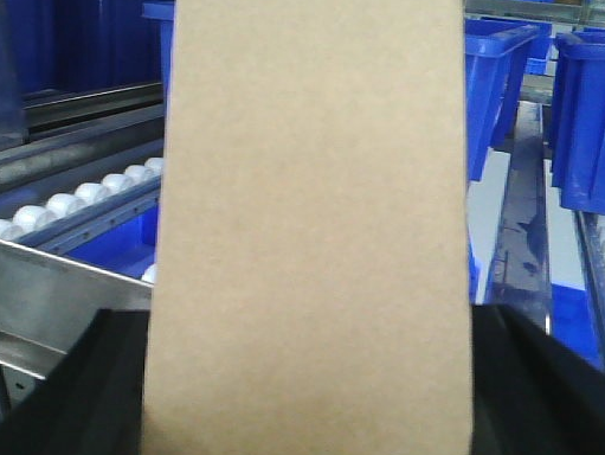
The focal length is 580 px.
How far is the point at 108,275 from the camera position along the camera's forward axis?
38.1 centimetres

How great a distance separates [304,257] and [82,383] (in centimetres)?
3.6

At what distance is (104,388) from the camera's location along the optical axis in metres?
0.085

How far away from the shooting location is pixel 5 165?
566 millimetres

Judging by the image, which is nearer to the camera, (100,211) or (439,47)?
(439,47)

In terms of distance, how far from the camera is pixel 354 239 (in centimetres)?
8.8

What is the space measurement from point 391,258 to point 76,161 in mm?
635

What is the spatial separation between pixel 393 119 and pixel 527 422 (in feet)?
0.151

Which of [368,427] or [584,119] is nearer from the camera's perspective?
[368,427]

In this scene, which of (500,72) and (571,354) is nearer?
(571,354)

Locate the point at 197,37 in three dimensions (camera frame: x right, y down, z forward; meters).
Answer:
(-0.016, -0.030, 0.090)

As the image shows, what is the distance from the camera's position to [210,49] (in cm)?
9.0

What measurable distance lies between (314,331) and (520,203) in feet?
1.660

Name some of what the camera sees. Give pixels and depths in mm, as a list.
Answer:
- tan cardboard box (308, 206): 88 mm

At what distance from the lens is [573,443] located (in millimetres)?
78

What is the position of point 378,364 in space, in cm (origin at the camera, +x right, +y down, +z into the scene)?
(1.1, 2.0, 8.8)

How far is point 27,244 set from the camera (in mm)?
488

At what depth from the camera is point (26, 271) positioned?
1.327ft
